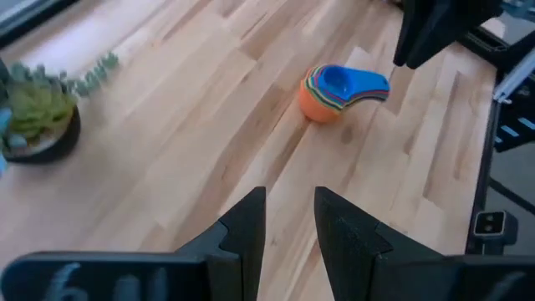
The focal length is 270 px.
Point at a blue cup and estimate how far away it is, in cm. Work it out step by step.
Position in the image: (343, 81)
Edges: (349, 106), (356, 69)
Size in pixels = √((356 - 349)² + (106 - 69)²) = 38 px
Physical size ≈ 5.9 cm
Distance = focal length × physical size / size in pixels = 270 × 5.9 / 38 = 41.9 cm
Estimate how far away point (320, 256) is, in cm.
36.7
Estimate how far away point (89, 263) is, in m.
0.034
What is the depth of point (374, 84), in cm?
41.4
